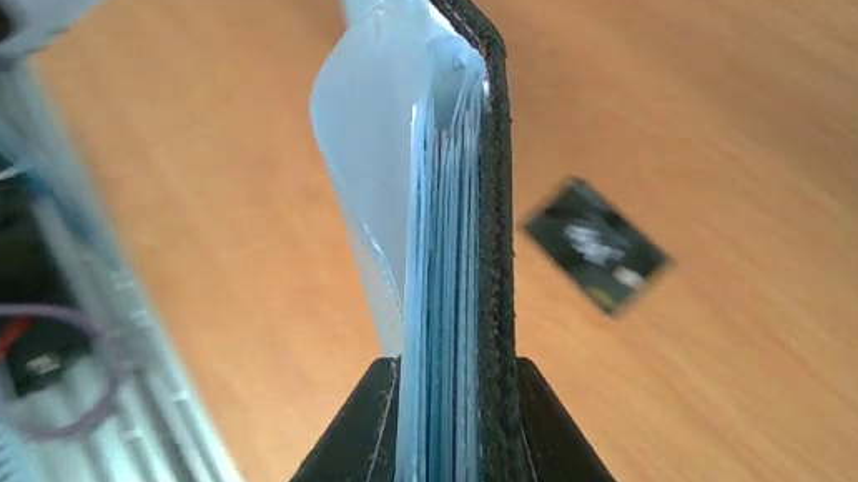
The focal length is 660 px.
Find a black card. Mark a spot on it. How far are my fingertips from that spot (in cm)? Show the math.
Where the fingertips would meet: pixel (452, 391), depth ≈ 9.5 cm
Black card: pixel (587, 238), depth ≈ 42.1 cm
Ahead = object depth − fingertip depth = 42.1 − 9.5 = 32.6 cm
Right of the fingertips ≈ 8.9 cm
Down from the fingertips ≈ 1.7 cm
Straight-line distance = √(ahead² + right² + down²) = √(32.6² + 8.9² + 1.7²) = 33.8 cm
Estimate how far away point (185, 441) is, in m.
0.440
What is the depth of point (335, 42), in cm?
55.5
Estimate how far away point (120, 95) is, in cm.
60.2
